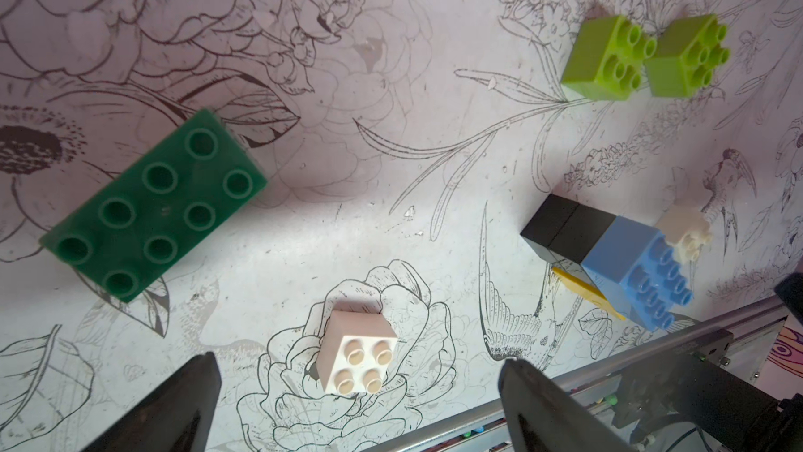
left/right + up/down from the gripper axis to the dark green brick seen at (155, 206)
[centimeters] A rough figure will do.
7 centimeters to the left; 4 centimeters up
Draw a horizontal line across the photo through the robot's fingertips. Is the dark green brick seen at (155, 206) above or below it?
Above
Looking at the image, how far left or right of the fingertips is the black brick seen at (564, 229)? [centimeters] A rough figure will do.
12 centimeters to the right
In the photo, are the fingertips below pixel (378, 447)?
No
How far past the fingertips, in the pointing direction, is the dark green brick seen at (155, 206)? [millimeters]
About 24 millimeters
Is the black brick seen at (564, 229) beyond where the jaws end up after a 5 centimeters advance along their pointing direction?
Yes
